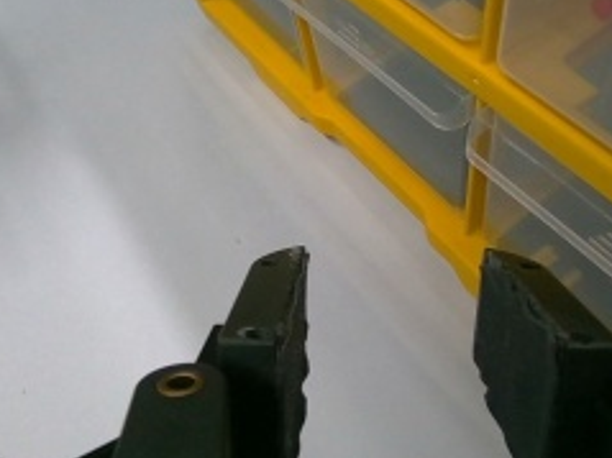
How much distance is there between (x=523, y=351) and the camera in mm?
80

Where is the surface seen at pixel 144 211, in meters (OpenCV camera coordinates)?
(-0.090, -0.010, 0.321)

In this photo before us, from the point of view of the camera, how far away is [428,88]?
0.19 m

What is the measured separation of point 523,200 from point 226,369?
126 millimetres

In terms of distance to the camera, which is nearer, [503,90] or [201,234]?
[503,90]

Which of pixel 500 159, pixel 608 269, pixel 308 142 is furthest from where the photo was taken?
pixel 308 142

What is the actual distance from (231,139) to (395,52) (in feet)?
0.51

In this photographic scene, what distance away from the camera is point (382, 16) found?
0.19m

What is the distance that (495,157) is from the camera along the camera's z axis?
17.7 cm

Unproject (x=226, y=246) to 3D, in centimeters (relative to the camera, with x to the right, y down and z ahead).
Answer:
(-4.1, 1.0, 29.5)

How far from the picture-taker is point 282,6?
289mm

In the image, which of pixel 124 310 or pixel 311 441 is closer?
pixel 311 441

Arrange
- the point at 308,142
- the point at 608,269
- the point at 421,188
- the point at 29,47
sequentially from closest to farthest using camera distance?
the point at 608,269 → the point at 421,188 → the point at 308,142 → the point at 29,47

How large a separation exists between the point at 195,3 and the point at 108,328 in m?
0.26

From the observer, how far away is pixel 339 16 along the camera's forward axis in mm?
220

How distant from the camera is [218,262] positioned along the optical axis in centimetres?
29.0

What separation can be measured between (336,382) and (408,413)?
0.03 m

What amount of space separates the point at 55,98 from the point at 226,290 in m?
0.21

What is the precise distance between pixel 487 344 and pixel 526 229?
124 mm

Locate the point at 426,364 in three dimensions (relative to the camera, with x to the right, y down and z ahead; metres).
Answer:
(0.053, 0.059, 0.238)

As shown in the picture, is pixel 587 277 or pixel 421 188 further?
pixel 421 188

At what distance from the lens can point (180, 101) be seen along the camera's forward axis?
364mm

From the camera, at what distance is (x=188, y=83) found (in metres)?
0.37
